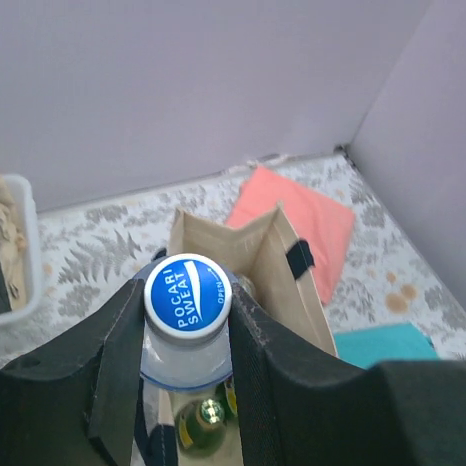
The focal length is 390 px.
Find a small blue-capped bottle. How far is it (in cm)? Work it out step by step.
Position in the image: (188, 287)
Endpoints: (146, 323), (226, 323)
Size in the image = 226 - 146 = 80 px
Real size ~ 2.6 cm
Distance from the camera = focal length * real size / size in the image = 390 * 2.6 / 80 = 12.7 cm
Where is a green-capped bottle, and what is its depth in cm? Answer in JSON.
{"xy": [201, 417], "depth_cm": 39.6}
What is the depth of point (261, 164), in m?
0.880
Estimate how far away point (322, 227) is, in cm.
74.4
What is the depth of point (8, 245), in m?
0.650
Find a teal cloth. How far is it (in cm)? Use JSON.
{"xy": [368, 347], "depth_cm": 61.2}
